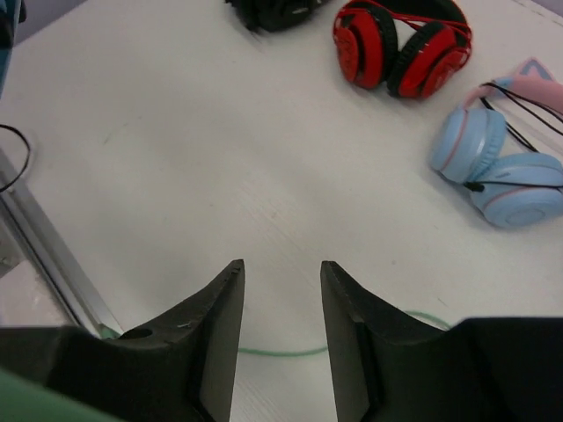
If the padded cup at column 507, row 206 is handed over to where the headphones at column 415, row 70 sits, which way does it travel in the image, right or left?

left

Which direction, right or left, is a sideways-moving arm going if it passes over the padded cup before the headphones?

left

